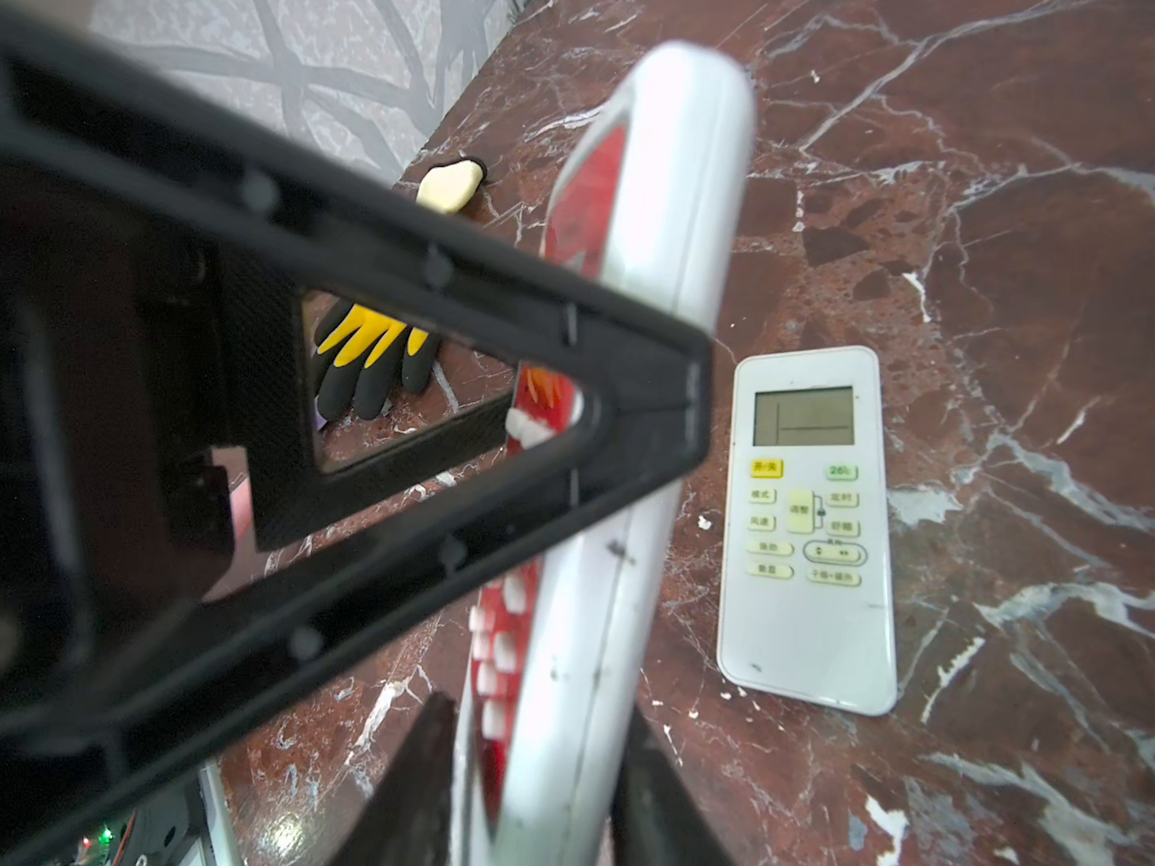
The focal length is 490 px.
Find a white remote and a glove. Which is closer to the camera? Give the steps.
White remote: at (806, 639), depth ≈ 17.2 cm
Glove: at (368, 357), depth ≈ 37.6 cm
Depths: 17.2 < 37.6
Answer: white remote
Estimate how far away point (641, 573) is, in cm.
6.2
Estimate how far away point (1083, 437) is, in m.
0.17
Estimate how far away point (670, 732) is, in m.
0.20
